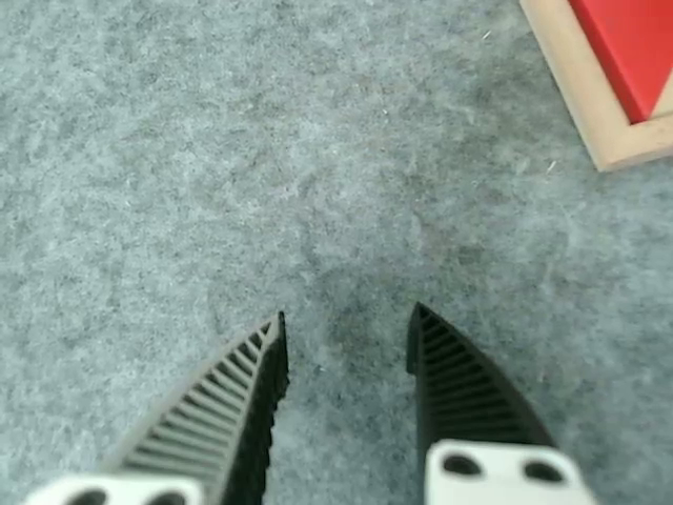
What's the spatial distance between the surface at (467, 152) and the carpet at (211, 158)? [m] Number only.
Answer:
0.08
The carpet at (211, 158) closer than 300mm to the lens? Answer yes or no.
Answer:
Yes.
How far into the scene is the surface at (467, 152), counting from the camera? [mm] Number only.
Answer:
139
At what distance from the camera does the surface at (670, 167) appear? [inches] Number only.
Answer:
5
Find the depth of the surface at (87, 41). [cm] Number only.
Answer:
17
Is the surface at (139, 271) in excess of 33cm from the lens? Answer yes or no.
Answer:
No.
